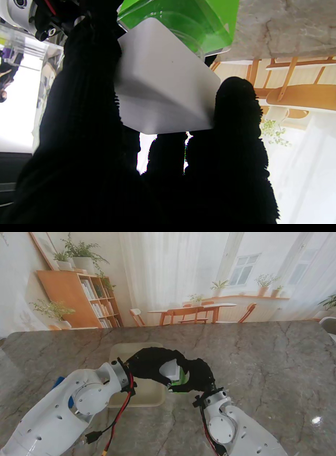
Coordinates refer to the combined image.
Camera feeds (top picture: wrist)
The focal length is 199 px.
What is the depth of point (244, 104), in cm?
8.8
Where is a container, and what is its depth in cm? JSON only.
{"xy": [183, 8], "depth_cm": 12.1}
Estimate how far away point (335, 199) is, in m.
0.298
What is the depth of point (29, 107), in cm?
335.5
